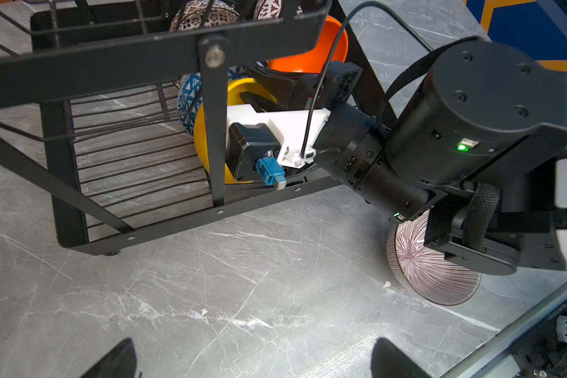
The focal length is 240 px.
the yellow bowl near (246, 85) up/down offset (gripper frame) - 8.5 centimetres up
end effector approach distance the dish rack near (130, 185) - 23.7 centimetres
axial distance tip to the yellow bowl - 21.2 centimetres
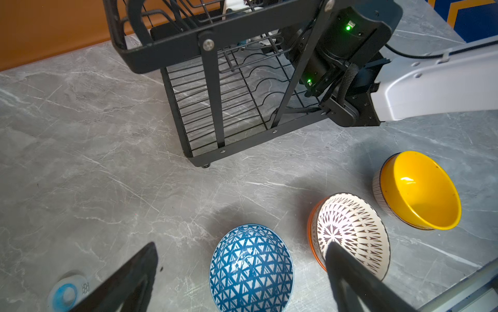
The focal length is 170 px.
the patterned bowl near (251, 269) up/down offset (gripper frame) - 19.3 centimetres down
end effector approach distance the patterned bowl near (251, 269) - 10.8 centimetres
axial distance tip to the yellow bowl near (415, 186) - 18.0 centimetres
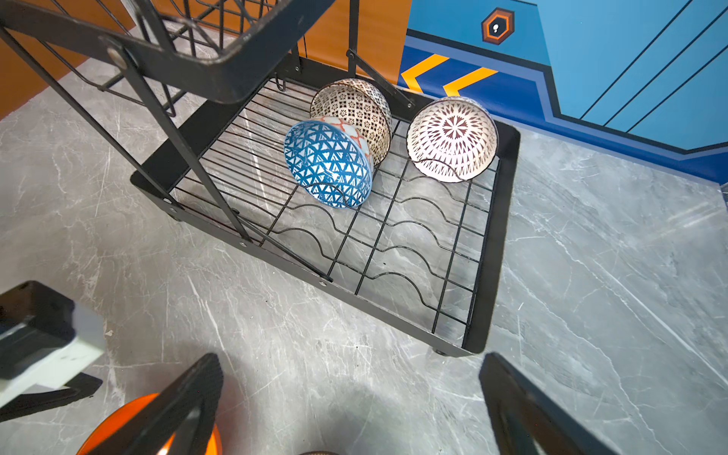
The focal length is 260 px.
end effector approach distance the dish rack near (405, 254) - 21.4 centimetres
